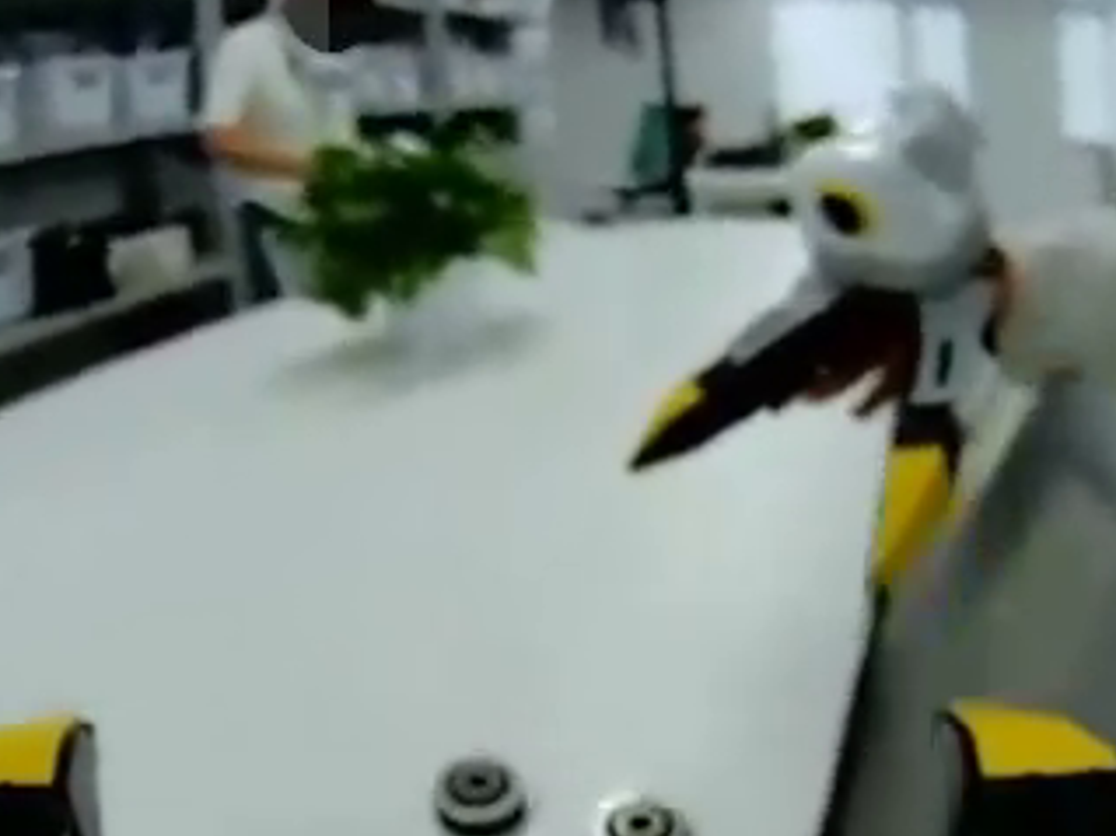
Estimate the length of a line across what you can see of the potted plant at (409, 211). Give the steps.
Actual size ~ 31.2 cm
Opposite edges: (293, 242), (520, 183)
Size in the image = sqrt((520 - 293)**2 + (242 - 183)**2) = 235 px
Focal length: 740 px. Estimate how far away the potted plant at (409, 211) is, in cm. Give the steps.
Distance = focal length * actual size / size in the image = 740 * 31.2 / 235 = 98.2 cm
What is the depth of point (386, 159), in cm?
95.2
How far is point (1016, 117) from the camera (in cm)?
395.2
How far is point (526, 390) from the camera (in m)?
0.863
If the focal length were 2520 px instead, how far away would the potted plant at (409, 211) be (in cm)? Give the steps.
Distance = focal length * actual size / size in the image = 2520 * 31.2 / 235 = 334.6 cm
